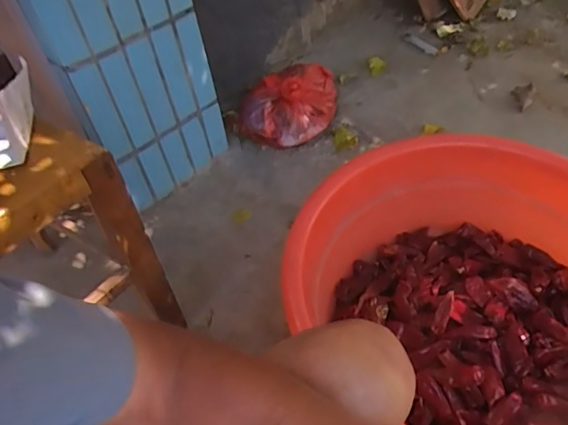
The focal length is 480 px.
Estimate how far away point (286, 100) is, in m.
1.125
